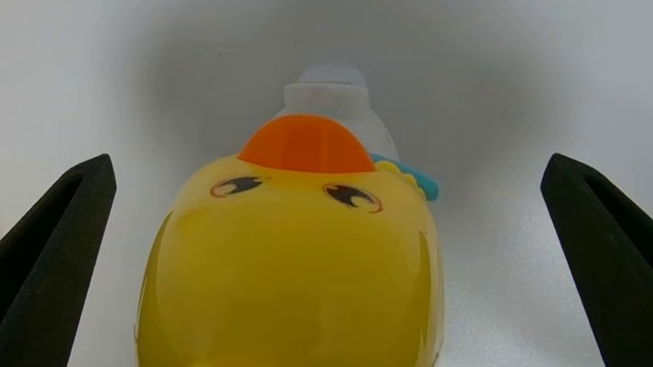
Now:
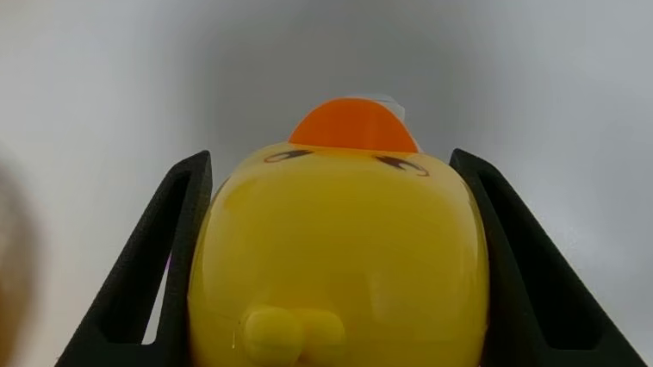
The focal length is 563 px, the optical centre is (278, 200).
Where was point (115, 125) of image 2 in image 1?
[71, 120]
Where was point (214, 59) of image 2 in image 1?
[180, 44]
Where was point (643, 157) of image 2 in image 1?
out of view
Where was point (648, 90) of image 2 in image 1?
out of view
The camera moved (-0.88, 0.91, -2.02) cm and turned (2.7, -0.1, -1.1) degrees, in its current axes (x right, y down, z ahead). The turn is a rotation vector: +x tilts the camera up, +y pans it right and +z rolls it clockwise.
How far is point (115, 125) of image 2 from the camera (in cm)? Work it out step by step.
Match in image 1: (71, 120)
Lens distortion: small
Without the rotation = (71, 120) rotated by (-2.7, 0.1, 1.1) degrees = (75, 143)
Shift in x = 75 − 115 = -40 px
Pixels from centre = 75 − 278 = -203 px
Depth = (focal length × move right − pixels from centre × move ahead) / shift = (563 × (-0.88) − (-203) × (-2.02)) / (-40) = (-495.44 − 410.06) / (-40) = -905.5 / (-40) = 22.6 cm
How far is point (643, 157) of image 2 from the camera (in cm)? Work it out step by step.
Match in image 1: out of view, so can't triangulate
Depth ≈ 20.4 cm
